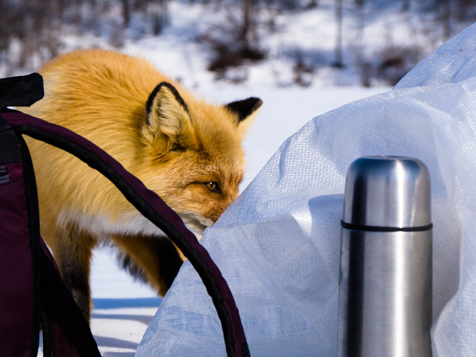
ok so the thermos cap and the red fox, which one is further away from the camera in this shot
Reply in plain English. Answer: As for the thermos cap and the red fox, the farther away is the red fox.
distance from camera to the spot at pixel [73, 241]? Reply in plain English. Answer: The distance between the camera and the spot at pixel [73, 241] comes out to 136.3 centimetres.
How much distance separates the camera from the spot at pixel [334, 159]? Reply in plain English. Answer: The distance from the camera to the spot at pixel [334, 159] is 94.2 centimetres.
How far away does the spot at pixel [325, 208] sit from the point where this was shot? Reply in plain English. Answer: The distance between the camera and the spot at pixel [325, 208] comes out to 90.0 centimetres.
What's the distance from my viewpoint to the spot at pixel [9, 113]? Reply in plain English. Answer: In camera coordinates, the spot at pixel [9, 113] has a depth of 90.6 centimetres.
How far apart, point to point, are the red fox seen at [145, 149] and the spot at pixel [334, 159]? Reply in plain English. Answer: As the crow flies, the red fox seen at [145, 149] to the spot at pixel [334, 159] is 45.8 centimetres.
